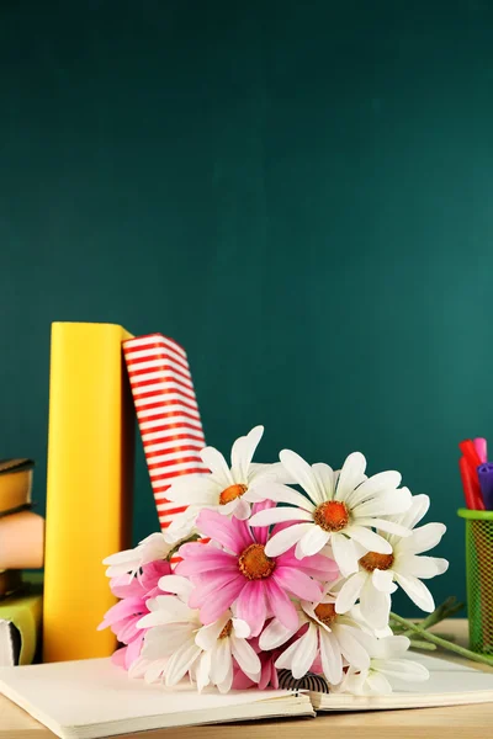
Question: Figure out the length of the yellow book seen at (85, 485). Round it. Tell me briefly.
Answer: About 24 cm, I think.

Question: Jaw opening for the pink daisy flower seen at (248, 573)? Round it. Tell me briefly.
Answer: Around 9 cm across.

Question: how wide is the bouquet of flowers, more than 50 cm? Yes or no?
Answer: No

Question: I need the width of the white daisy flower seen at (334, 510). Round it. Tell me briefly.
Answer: The white daisy flower seen at (334, 510): about 10 cm.

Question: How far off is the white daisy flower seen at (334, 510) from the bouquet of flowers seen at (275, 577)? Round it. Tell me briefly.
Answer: About 5 cm, straight-line.

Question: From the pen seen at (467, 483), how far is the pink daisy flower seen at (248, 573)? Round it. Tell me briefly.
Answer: Straight line: 30 cm.

